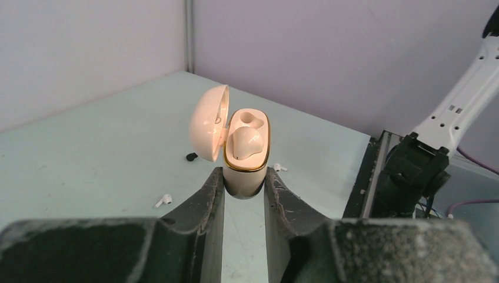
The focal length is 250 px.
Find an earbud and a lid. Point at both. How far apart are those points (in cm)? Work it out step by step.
Earbud: at (246, 138), depth ≈ 11.7 cm
Lid: at (208, 120), depth ≈ 11.5 cm
Difference across the image ≈ 1.9 cm
Depth difference = 11.7 − 11.5 = 0.2 cm
Total distance = √(difference across the image² + depth difference²) = √(1.9² + 0.2²) = 1.9 cm
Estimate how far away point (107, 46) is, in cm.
68.8
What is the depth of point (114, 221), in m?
0.04
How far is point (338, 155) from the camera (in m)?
0.62
